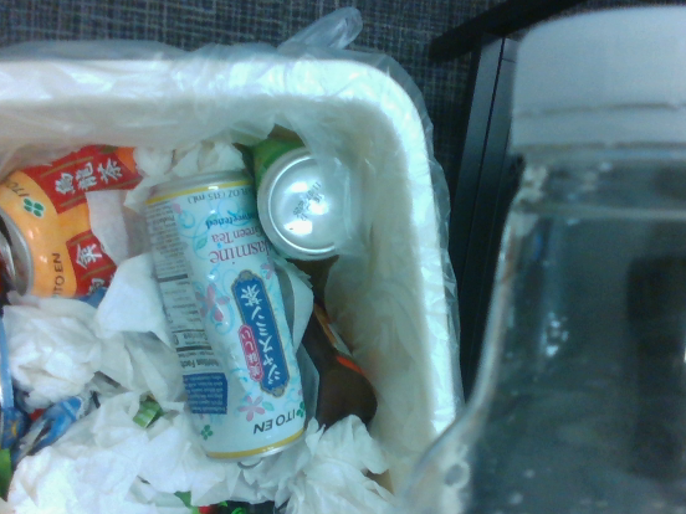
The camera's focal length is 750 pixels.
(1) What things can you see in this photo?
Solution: I can see a lined bin, several drink cans, crumpled white tissues, other bits of rubbish, and a clear object with a white top in the foreground.
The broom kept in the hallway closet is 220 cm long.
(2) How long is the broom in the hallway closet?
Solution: The broom in the hallway closet is 220 cm long.
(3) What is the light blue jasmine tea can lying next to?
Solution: It is lying next to crumpled white tissues and other cans inside the bin.
(4) does the point at x=276, y=148 exceed 42 centimeters in distance from the camera
Solution: no
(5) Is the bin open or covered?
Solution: Open, with no lid on
(6) How far away from the viewer does the point at x=269, y=209 sit?
Solution: approx. 32.4 centimeters
(7) 20 centimeters — is the bin at x=409, y=135 closer than that to the camera?
Solution: no
